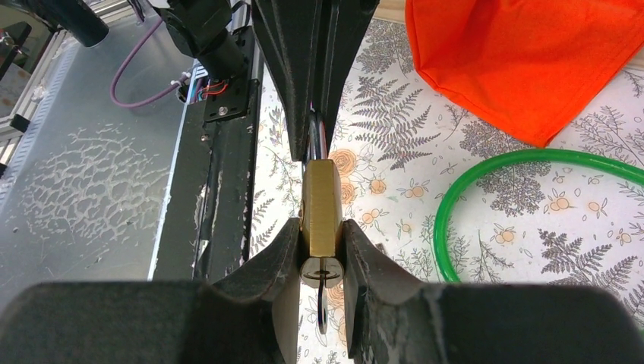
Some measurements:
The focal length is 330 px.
> Say the depth of the point at [54, 34].
Depth: 82.0 centimeters.
> Say the depth of the point at [87, 119].
Depth: 59.5 centimeters.
> Say the depth of the point at [399, 153].
Depth: 38.0 centimeters.
> Say the depth of the point at [269, 251].
Depth: 10.3 centimeters.
> Say the depth of the point at [48, 151].
Depth: 58.6 centimeters.
> Say the depth of the point at [43, 259].
Depth: 46.4 centimeters.
> Can you tell how far the point at [320, 134] is from the camera?
Looks like 15.0 centimeters.
